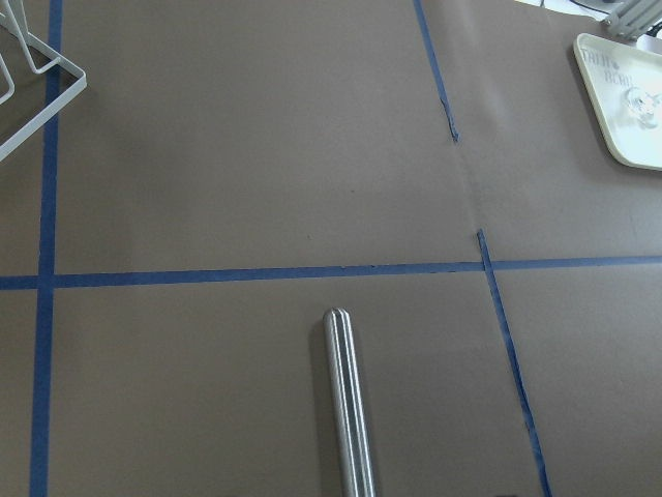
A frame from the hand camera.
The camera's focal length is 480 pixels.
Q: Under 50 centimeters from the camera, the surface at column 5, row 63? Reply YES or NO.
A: YES
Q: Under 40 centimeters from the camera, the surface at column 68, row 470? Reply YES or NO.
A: YES
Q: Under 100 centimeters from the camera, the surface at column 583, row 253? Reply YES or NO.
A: YES
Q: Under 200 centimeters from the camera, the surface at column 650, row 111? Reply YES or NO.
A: YES
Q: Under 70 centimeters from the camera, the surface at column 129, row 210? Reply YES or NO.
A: YES
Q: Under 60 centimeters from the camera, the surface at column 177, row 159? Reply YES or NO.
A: YES
